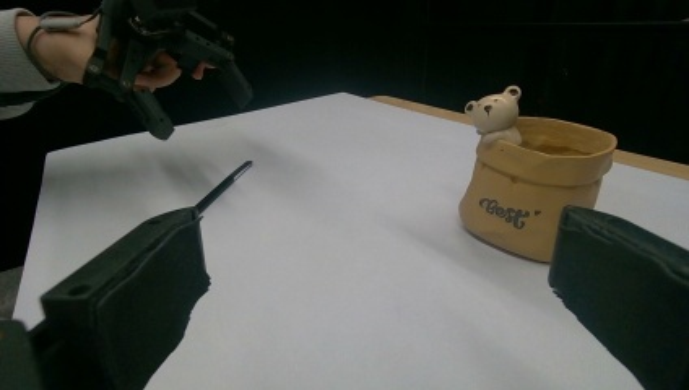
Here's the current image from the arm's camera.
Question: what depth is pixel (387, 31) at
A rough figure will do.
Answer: approximately 149 cm

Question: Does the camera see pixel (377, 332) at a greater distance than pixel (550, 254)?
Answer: no

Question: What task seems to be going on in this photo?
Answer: A gripper seems to be reaching toward a thin, dark stick-like object on a white tabletop.

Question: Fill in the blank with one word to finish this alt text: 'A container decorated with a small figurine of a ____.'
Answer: Bear

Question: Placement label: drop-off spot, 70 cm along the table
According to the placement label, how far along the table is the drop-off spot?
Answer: The label puts the drop-off spot 70 cm along the table.

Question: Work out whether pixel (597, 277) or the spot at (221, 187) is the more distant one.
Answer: the spot at (221, 187)

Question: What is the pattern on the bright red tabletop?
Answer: The tabletop is plain white, not red.

